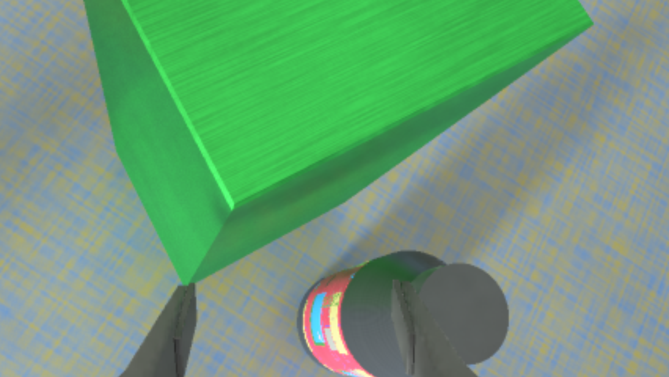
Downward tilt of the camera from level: 71°
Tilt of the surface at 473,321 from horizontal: 0°
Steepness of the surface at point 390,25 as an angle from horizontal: 0°
